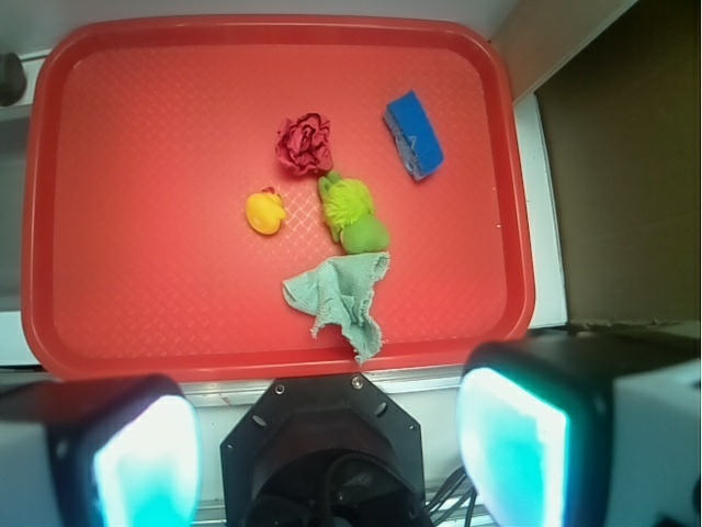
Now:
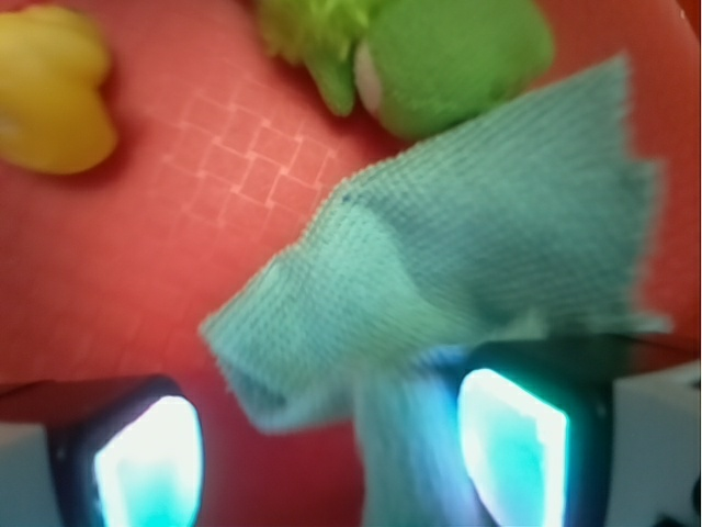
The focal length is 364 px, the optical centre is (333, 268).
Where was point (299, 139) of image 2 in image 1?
[323, 243]
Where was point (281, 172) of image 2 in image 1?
[315, 250]
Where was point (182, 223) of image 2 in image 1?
[285, 254]
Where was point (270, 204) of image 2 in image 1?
[310, 257]
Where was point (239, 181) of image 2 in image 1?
[304, 249]
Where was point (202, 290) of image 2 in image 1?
[284, 273]
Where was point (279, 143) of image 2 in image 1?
[317, 242]
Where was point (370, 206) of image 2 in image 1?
[333, 265]
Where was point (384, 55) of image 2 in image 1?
[345, 235]
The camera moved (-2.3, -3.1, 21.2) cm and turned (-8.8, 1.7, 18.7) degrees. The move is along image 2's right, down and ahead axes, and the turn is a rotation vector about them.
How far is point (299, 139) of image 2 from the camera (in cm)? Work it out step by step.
Match in image 1: (323, 243)
Lens distortion: small
With the camera's turn undone = (323, 243) rotated by (8.8, -1.7, -18.7) degrees = (295, 193)
Parallax in y = 193 - 139 = 54 px
Pixels from centre = 193 - 268 = -75 px
Depth = (focal length · move down - pixels from centre · move ahead) / parallax = (364 · (-3.1) - (-75) · 21.2) / 54 = (-1128.4 - (-1590)) / 54 = 461.6 / 54 = 8.5 cm
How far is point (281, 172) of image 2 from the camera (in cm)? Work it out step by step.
Match in image 1: (315, 250)
Lens distortion: small
With the camera's turn undone = (315, 250) rotated by (8.8, -1.7, -18.7) degrees = (290, 203)
Parallax in y = 203 - 172 = 31 px
Pixels from centre = 203 - 268 = -65 px
Depth = (focal length · move down - pixels from centre · move ahead) / parallax = (364 · (-3.1) - (-65) · 21.2) / 31 = (-1128.4 - (-1378)) / 31 = 249.6 / 31 = 8.1 cm
